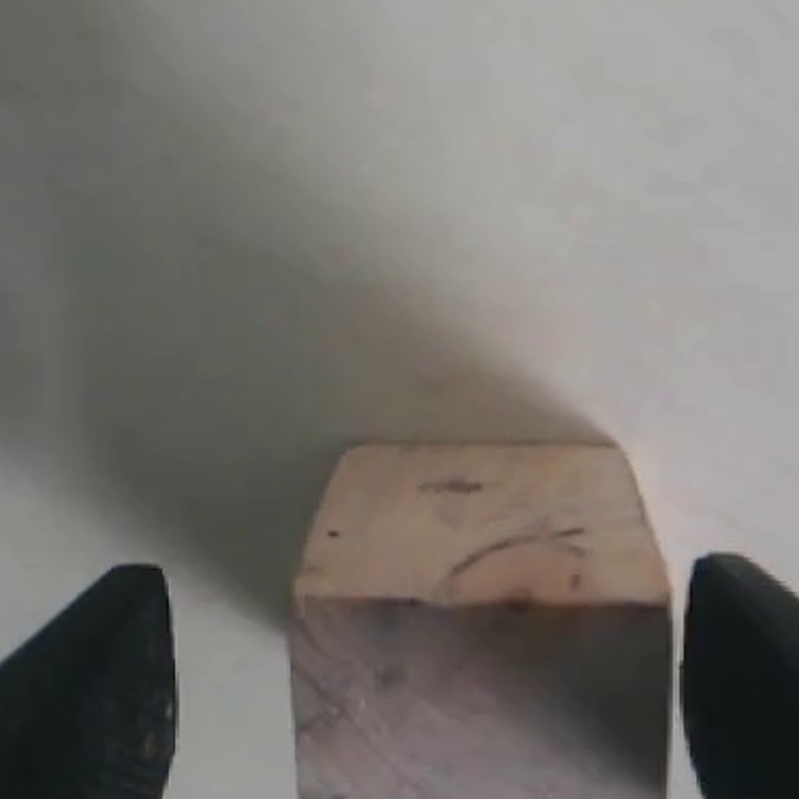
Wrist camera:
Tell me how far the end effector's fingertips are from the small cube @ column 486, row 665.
1.4 cm
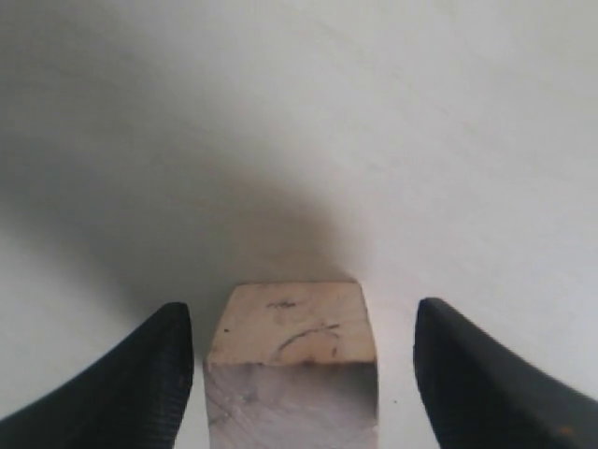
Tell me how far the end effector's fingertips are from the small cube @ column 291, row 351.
1.4 cm
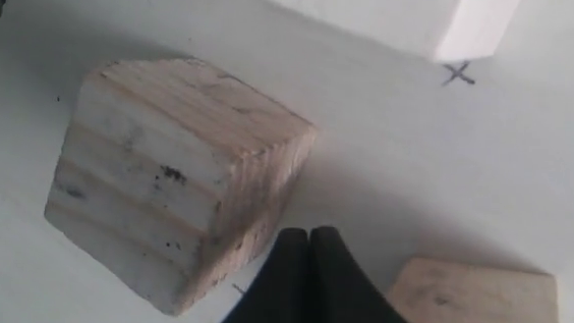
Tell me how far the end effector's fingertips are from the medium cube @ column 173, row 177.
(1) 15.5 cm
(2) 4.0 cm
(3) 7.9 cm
(2) 4.0 cm
